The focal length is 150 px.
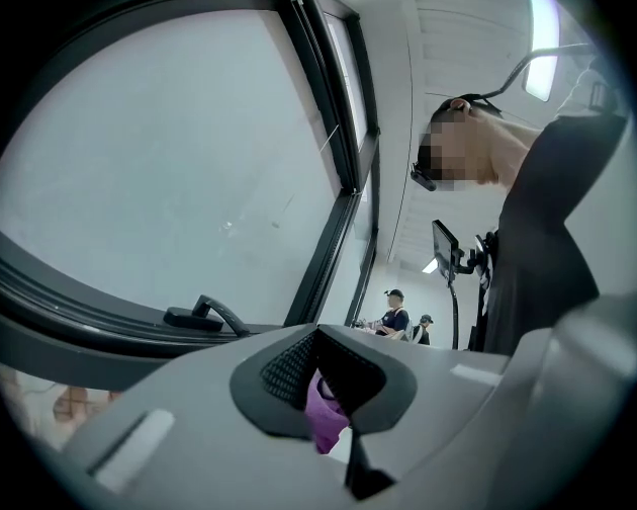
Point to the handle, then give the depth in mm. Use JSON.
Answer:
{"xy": [200, 313], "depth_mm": 241}

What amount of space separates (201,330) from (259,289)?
194 millimetres

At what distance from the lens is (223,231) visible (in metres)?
0.288

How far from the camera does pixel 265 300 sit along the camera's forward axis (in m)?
0.453

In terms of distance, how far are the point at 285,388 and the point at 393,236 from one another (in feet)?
8.745

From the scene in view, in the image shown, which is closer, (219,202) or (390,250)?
(219,202)

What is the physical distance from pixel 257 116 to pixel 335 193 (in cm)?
51.8

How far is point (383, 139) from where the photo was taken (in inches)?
44.72

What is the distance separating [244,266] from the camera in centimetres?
35.6

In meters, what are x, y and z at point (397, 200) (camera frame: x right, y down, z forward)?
(0.994, -0.676, 1.726)

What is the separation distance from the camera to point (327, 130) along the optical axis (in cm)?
49.5

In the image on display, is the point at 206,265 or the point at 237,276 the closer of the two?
the point at 206,265

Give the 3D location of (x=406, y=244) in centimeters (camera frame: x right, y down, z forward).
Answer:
(169.0, -20.0, 268.0)

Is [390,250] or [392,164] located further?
[390,250]

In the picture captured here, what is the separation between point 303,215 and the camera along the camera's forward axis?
54.0 cm

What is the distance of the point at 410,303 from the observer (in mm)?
2964

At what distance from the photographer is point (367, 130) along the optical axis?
1.058m

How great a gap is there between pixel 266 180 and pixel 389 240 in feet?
8.449
